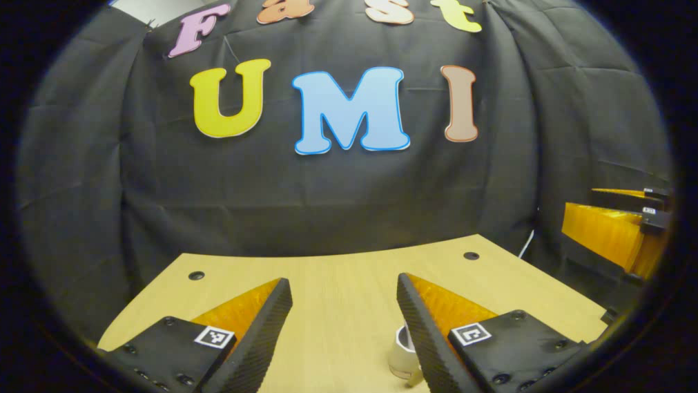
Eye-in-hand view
Q1. please estimate depth for pixel [478, 258]
A1. 627 mm

Q2. please estimate depth for the wooden desktop at [344, 279]
A2. 598 mm

Q3. please estimate depth for pixel [399, 39]
A3. 555 mm

Q4. please estimate depth for pixel [485, 94]
A4. 638 mm

Q5. please estimate depth for pixel [520, 193]
A5. 661 mm

Q6. please estimate depth for pixel [491, 51]
A6. 553 mm

Q7. Depth difference? pixel [440, 216] vs. pixel [284, 333].
A7. 368 mm

Q8. How far off is the wooden desktop at [344, 279] from pixel [520, 193]?
A8. 731 mm

